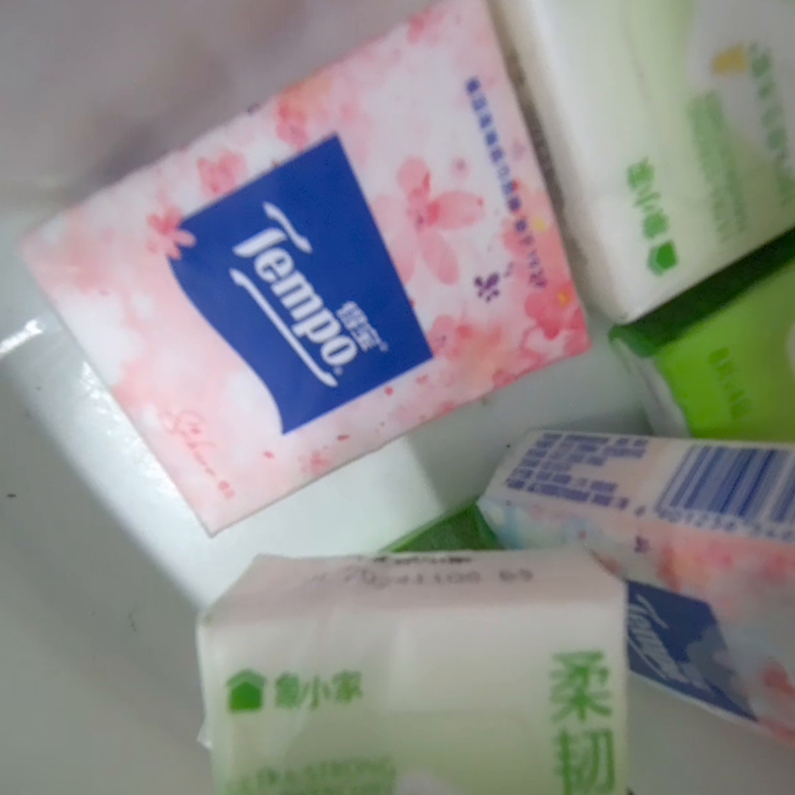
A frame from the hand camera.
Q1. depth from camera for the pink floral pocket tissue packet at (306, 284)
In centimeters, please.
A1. 8.7 cm.

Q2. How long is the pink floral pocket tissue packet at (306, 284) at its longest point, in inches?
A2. 2.9 in.

